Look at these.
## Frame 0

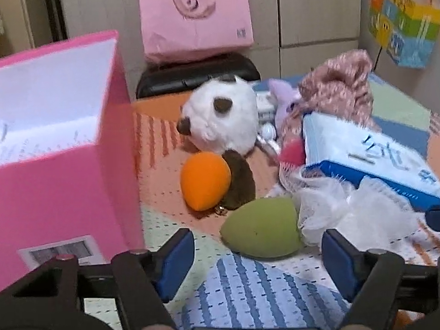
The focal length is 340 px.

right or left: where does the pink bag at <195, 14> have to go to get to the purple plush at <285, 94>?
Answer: Right.
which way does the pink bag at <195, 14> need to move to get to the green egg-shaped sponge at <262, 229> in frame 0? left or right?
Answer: Right.
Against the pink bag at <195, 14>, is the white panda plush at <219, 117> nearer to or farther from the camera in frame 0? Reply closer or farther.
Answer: Closer.
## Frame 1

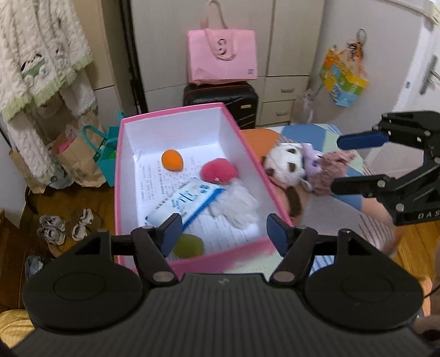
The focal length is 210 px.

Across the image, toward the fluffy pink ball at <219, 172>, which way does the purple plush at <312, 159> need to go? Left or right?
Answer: Left.
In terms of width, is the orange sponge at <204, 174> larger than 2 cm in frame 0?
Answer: Yes.
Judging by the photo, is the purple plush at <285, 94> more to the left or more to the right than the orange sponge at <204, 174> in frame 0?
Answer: Right.
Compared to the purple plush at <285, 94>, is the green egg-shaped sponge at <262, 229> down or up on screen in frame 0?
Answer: Down.
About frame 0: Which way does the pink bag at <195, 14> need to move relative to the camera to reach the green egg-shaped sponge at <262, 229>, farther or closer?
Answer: Closer.
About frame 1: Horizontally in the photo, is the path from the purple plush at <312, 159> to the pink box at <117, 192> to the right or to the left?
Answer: Left.
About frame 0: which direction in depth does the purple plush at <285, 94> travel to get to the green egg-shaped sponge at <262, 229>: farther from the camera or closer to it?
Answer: Closer.
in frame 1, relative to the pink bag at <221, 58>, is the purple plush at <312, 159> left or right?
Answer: Right.
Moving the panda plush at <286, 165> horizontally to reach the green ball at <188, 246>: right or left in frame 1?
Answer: Left.
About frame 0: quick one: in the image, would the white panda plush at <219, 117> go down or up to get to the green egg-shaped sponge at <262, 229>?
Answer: Down.
